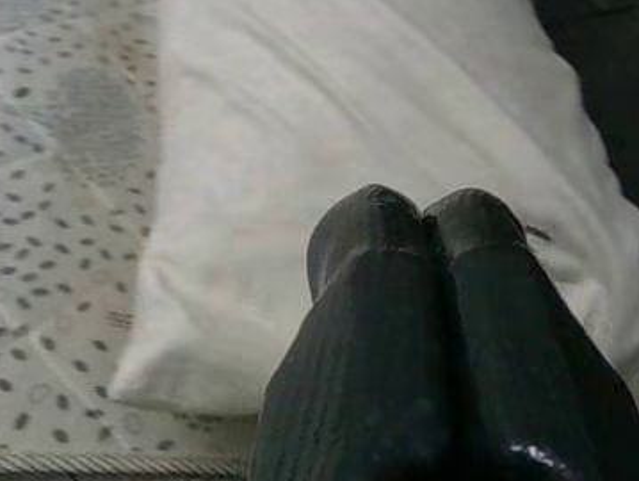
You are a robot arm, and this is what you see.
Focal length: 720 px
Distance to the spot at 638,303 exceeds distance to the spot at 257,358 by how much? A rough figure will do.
The offset in depth of the spot at 638,303 relative to the spot at 257,358 is 6 centimeters.
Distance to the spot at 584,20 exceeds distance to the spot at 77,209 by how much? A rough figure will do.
The offset in depth of the spot at 584,20 relative to the spot at 77,209 is 22 centimeters.
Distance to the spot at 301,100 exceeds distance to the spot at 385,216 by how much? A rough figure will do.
The offset in depth of the spot at 301,100 relative to the spot at 385,216 is 32 centimeters.
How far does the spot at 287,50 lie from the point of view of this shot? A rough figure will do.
From the look of it, the spot at 287,50 is 42 centimeters from the camera.
